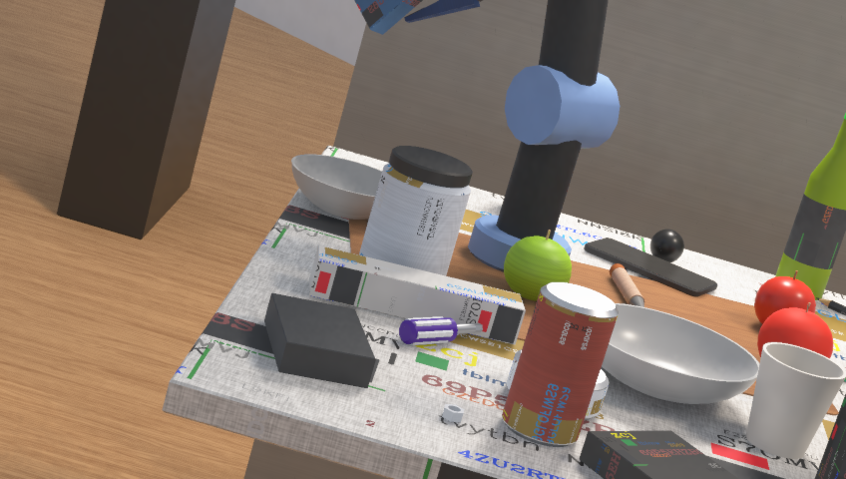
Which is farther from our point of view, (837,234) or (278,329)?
(837,234)

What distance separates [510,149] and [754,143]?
1.057ft

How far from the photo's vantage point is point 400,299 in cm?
170.5

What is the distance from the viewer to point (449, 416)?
1.502 meters

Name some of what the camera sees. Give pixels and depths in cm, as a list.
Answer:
- cup (791, 398): 161.6 cm
- bowl (338, 178): 204.4 cm

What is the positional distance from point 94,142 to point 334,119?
154.8 centimetres

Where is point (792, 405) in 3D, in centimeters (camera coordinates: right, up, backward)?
(32.3, -14.5, -161.8)

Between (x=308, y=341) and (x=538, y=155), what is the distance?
500 millimetres

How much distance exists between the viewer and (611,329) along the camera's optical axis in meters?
1.494

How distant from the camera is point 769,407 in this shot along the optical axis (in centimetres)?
162.9

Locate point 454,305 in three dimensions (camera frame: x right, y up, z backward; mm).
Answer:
(29, -61, -1710)

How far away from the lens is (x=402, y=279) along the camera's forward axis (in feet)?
5.581

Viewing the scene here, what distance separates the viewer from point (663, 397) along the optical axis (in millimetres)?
1669

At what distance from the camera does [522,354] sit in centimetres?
151.2

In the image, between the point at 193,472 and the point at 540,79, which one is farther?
the point at 193,472

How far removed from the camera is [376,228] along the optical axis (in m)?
1.769

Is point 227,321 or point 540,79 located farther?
point 540,79

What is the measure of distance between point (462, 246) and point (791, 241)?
1.441 feet
